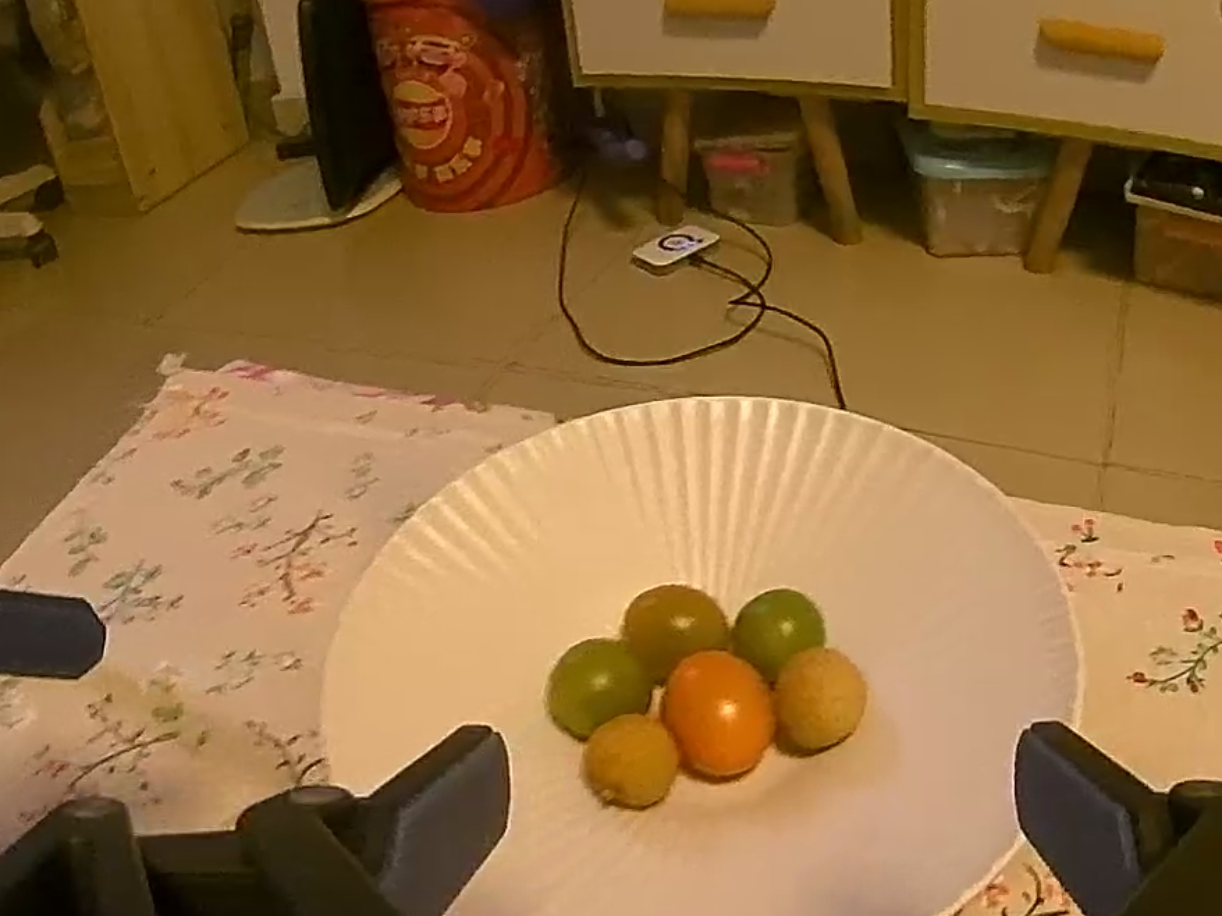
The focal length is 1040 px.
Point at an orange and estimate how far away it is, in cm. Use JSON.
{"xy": [718, 714], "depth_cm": 27.6}
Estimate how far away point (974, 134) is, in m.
1.064
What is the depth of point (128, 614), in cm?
34.2
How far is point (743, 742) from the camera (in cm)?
27.5
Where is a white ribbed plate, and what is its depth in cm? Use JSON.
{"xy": [781, 879], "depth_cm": 24.5}
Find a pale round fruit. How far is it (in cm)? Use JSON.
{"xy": [820, 689], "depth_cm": 27.9}
